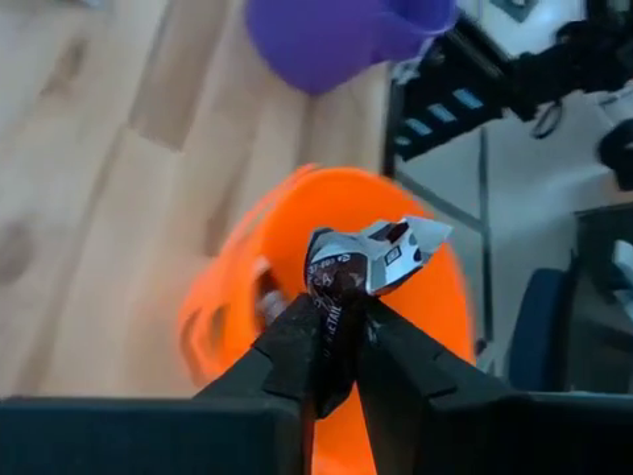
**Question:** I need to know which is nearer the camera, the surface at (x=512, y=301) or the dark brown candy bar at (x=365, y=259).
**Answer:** dark brown candy bar at (x=365, y=259)

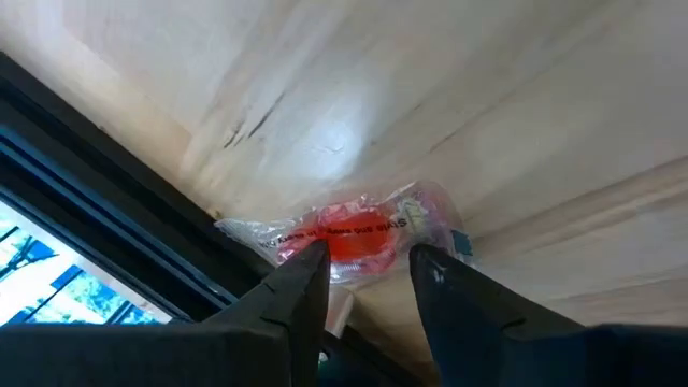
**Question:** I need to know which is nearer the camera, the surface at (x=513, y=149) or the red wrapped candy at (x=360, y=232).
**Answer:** surface at (x=513, y=149)

